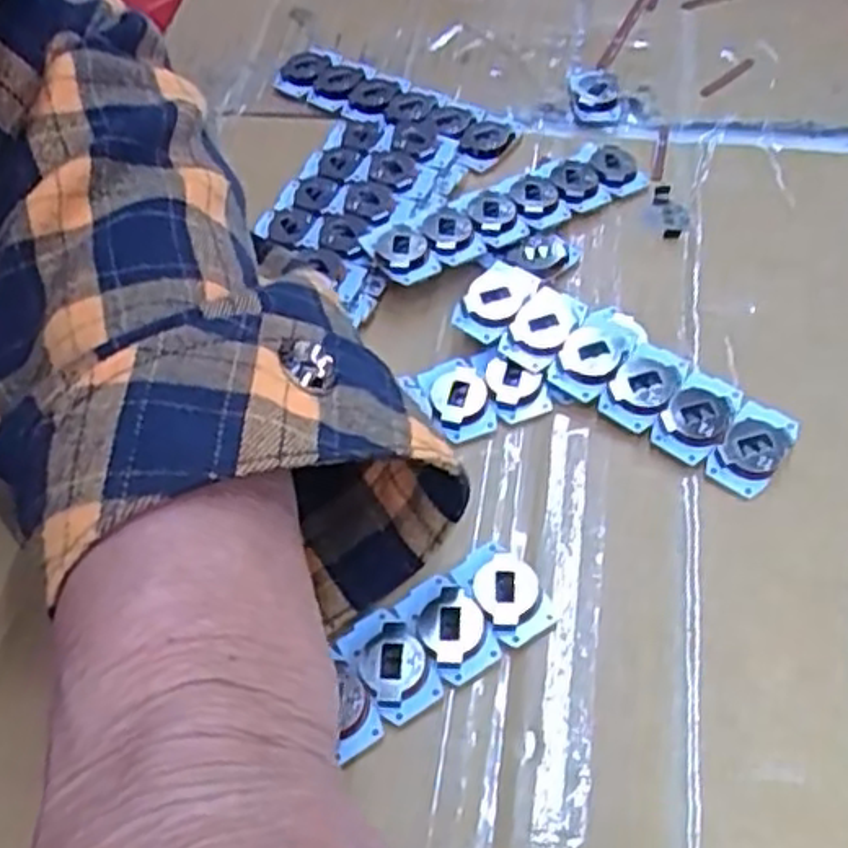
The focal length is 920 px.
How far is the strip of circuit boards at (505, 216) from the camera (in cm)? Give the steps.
Edge pixels: (372, 265), (637, 165)
Actual size ≈ 9.9 cm
Size in the image = √((637 − 372)² + (265 − 165)²) = 283 px
Depth = focal length × actual size ÷ size in the image = 920 × 9.9 ÷ 283 = 32.2 cm
